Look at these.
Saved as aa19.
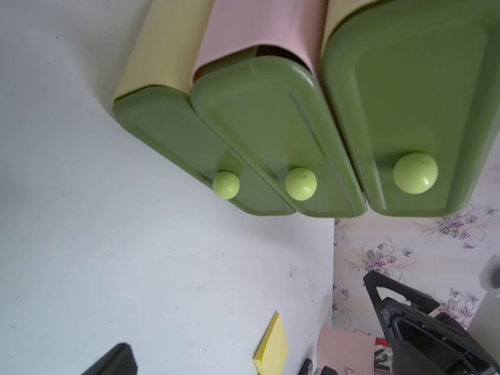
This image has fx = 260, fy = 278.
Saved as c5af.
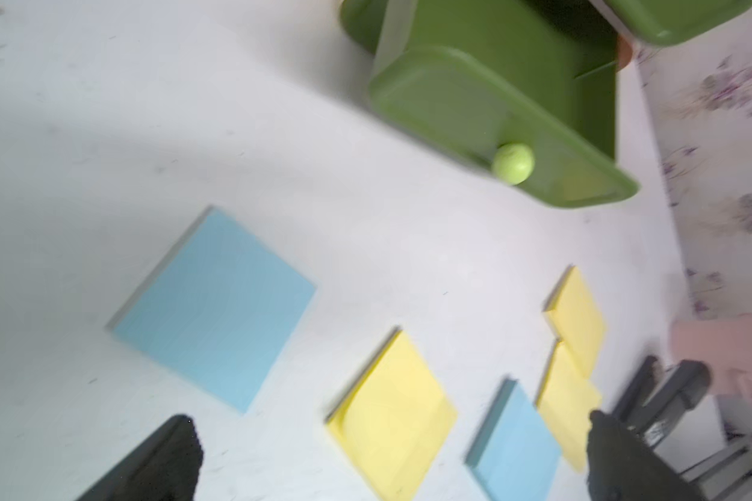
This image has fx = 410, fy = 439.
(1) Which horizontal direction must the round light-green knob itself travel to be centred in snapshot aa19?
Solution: left
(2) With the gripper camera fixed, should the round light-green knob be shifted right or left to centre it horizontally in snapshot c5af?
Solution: left
